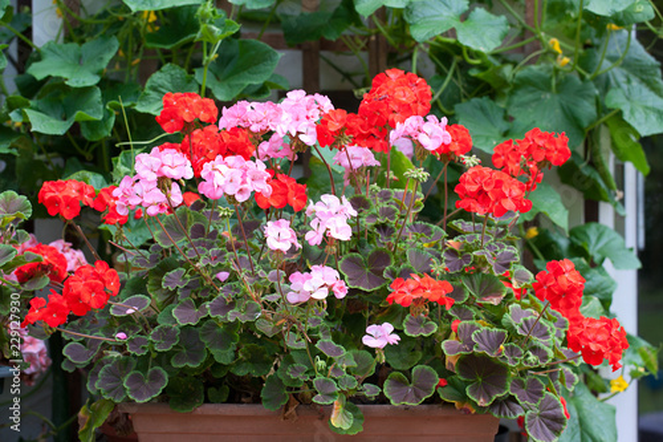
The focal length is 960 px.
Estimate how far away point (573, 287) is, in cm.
135.8
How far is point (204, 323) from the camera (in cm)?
144.1
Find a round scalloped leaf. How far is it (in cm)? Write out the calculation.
Location: (411, 388)
Edges: (385, 394), (438, 377)
Span in pixels = sqrt((438 - 385)**2 + (394 - 377)**2) = 56 px
Actual span ~ 8.2 cm
Distance from the camera = focal length * actual span / span in pixels = 960 * 8.2 / 56 = 140.6 cm
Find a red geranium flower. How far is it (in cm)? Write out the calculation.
Location: (598, 340)
Edges: (569, 329), (626, 348)
Span in pixels = sqrt((626 - 569)**2 + (348 - 329)**2) = 60 px
Actual span ~ 8.7 cm
Distance from the camera = focal length * actual span / span in pixels = 960 * 8.7 / 60 = 139.2 cm
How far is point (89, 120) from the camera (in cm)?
211.2
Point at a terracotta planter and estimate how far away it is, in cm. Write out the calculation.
Location: (305, 425)
Edges: (120, 409), (496, 425)
Span in pixels = sqrt((496 - 120)**2 + (425 - 409)**2) = 376 px
Actual span ~ 56.4 cm
Distance from the camera = focal length * actual span / span in pixels = 960 * 56.4 / 376 = 144.0 cm
